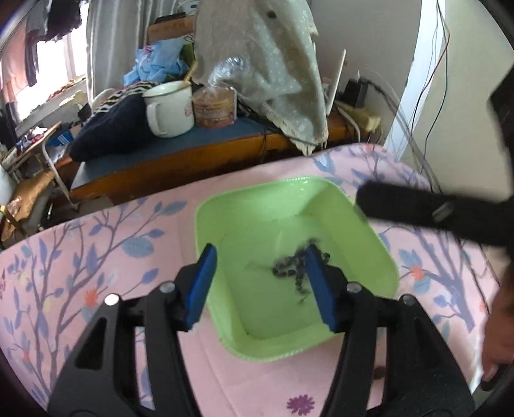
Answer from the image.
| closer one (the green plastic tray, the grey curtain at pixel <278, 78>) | green plastic tray |
